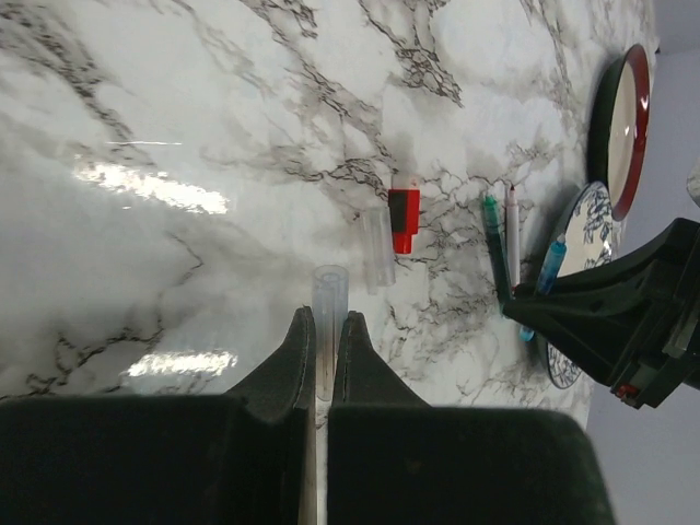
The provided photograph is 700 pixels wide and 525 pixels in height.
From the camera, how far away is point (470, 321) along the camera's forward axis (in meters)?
0.314

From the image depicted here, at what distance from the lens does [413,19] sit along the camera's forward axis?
0.716ft

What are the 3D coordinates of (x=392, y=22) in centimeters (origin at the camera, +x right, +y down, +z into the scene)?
(1.9, -11.9, 20.6)

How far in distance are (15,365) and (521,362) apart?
390mm

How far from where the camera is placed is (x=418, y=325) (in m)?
0.263

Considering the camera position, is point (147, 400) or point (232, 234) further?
point (232, 234)

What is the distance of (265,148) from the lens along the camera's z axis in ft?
0.538

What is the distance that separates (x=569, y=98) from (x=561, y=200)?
0.096m

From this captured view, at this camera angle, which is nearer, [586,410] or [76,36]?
[76,36]

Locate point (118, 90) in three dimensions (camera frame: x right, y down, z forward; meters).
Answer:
(-0.069, -0.052, 0.124)

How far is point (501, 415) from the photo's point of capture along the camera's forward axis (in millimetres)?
33

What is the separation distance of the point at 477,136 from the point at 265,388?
0.251 meters

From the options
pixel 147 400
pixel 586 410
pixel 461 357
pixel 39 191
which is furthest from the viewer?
pixel 586 410

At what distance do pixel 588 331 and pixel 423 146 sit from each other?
0.148m

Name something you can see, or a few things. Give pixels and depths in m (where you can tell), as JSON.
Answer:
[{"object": "clear cap", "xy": [329, 290]}, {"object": "red cap", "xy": [404, 218], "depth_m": 0.218}, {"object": "short clear tube", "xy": [377, 247]}]

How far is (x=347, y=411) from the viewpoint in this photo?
3.4 cm

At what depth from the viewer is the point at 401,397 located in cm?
8.0

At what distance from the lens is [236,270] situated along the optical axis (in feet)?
0.532
